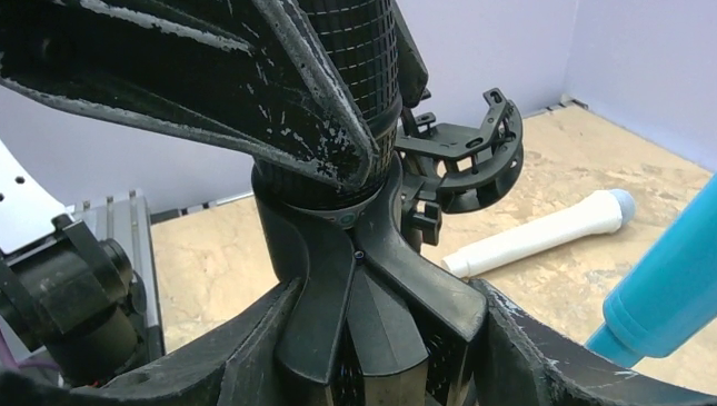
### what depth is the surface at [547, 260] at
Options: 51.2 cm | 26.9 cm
51.2 cm

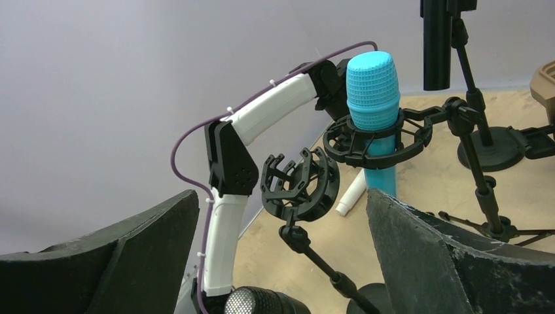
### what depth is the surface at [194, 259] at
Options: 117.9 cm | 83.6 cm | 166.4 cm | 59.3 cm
83.6 cm

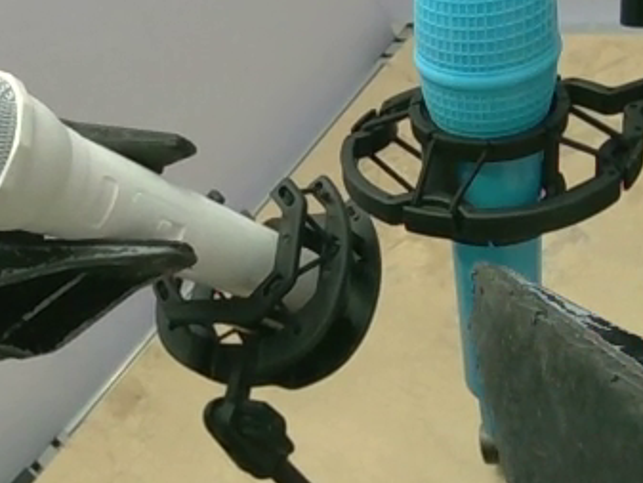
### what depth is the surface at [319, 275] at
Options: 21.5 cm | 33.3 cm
33.3 cm

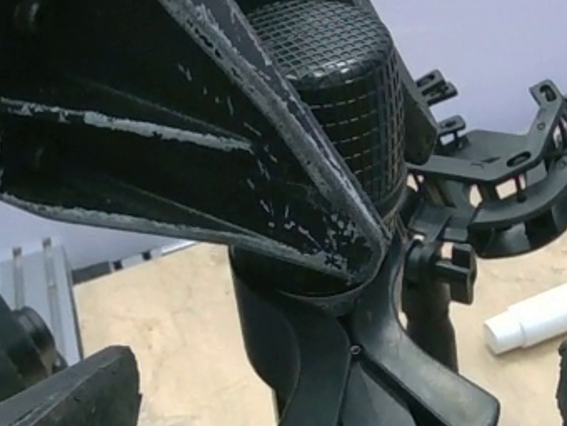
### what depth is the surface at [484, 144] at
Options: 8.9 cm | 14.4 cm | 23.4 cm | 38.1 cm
38.1 cm

